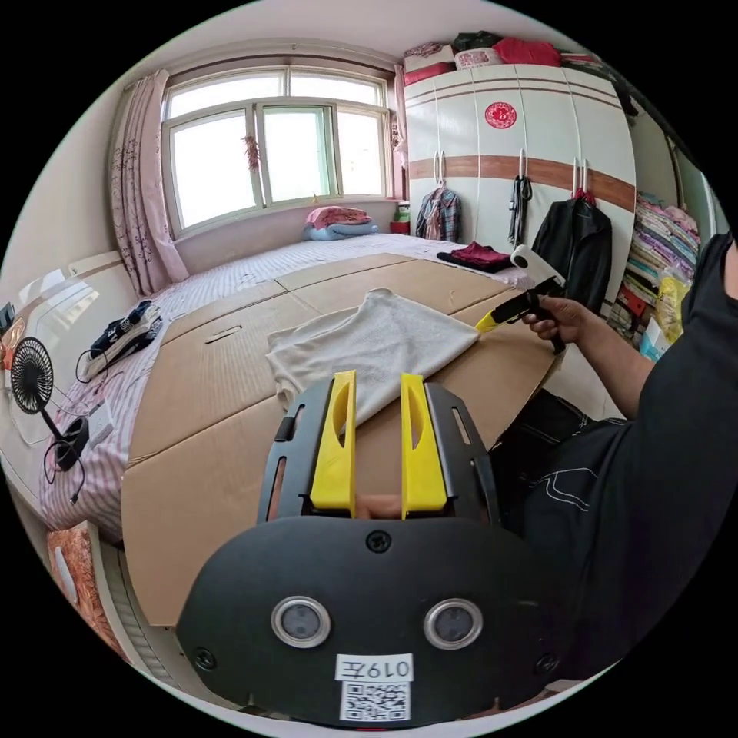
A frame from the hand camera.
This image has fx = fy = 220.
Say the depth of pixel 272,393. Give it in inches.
15.8
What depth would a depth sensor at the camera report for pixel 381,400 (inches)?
14.0
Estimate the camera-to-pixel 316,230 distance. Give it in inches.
89.3
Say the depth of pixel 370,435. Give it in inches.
12.7
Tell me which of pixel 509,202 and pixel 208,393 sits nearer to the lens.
pixel 208,393
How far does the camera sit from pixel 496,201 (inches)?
72.2
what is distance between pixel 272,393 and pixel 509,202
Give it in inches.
118.6
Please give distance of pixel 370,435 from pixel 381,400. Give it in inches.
2.4
